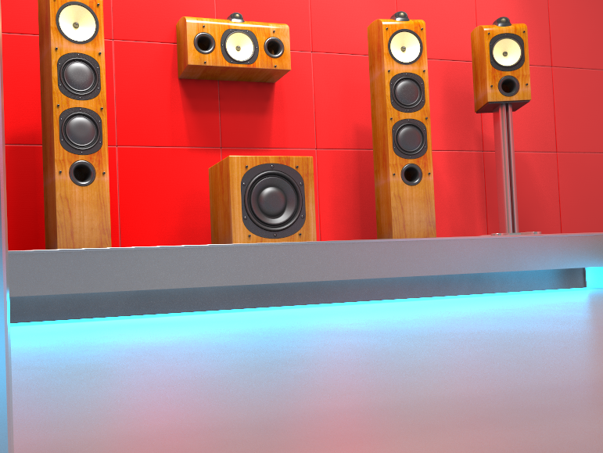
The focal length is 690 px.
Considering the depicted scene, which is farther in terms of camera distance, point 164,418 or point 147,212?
point 147,212

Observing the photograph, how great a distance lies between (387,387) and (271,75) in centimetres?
263

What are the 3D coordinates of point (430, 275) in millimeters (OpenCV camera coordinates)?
(563, 216, 3062)

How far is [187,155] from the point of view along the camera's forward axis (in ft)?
10.8

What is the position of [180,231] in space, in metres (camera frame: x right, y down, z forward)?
(-0.58, 0.02, 3.27)

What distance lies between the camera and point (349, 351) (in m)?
1.30

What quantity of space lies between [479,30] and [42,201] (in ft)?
7.25

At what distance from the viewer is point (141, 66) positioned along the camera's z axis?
3255mm

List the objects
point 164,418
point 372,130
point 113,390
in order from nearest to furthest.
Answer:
point 164,418 → point 113,390 → point 372,130

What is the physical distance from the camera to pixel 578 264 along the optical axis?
3104mm

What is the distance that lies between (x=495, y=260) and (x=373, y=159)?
2.51 feet

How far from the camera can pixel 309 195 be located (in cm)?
286

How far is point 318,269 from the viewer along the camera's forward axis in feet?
8.72

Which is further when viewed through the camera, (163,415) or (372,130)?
(372,130)

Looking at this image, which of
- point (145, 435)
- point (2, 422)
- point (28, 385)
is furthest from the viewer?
point (28, 385)

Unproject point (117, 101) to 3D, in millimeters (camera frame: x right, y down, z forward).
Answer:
(-856, -583, 3204)

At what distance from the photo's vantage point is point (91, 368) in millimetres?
1191

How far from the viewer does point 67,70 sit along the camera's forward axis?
2.59m

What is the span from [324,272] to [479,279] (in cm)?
86

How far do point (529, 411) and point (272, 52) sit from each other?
2.97 metres

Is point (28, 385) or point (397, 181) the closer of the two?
point (28, 385)

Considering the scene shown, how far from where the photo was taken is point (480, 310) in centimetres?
217

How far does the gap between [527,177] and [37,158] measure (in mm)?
2637
